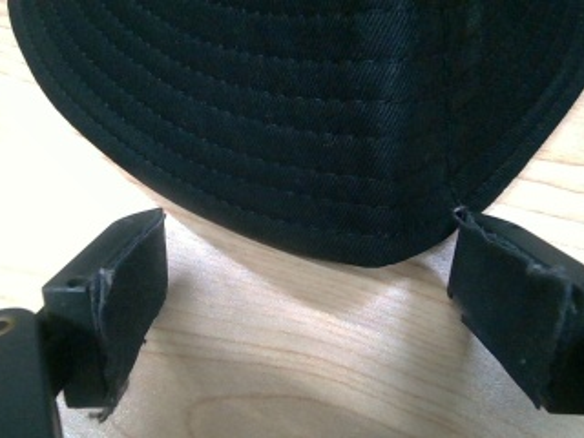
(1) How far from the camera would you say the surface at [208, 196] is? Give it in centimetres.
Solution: 10.6 cm.
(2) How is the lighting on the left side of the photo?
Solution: Bright and washed out.
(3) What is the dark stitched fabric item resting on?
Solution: It is resting on the pale wood-grain surface.
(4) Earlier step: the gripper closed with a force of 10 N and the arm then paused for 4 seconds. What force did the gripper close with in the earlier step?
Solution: The gripper closed with a force of 10 N.
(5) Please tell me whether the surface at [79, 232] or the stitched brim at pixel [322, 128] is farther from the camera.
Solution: The surface at [79, 232].
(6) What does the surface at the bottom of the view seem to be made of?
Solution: It seems to be made of light wood or a wood-grain laminate.
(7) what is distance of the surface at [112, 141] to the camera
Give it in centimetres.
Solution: 12.1 cm.
